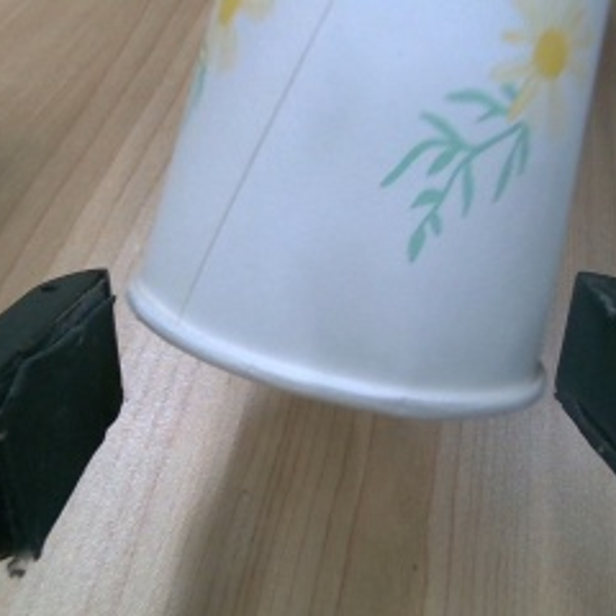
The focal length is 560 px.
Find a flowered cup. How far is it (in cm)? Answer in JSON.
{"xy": [347, 273], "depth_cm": 7.3}
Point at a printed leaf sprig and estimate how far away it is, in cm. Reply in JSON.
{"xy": [455, 152], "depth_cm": 7.1}
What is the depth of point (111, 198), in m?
0.182
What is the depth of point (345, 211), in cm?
7.2
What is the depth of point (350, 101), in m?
0.070
